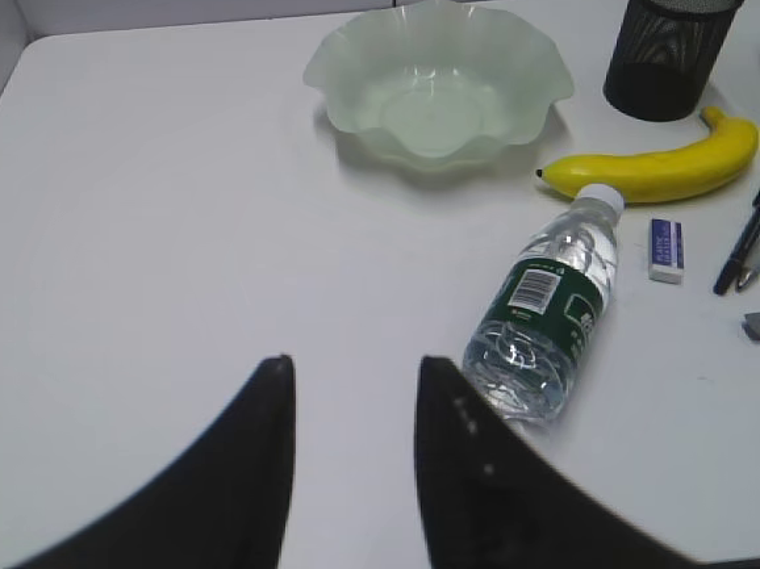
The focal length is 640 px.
**Question:** A point further along the ray from the bottle located at (527,344) past the blue-and-white eraser lies on which side of the blue-and-white eraser, left or right?
**Answer:** right

**Question:** Of the two sideways gaps around the bottle located at (527,344), is the gap to the left border the smaller one?
**Answer:** no

**Question:** If the camera pans left, will the blue-and-white eraser drift toward the middle of the frame?
**Answer:** no

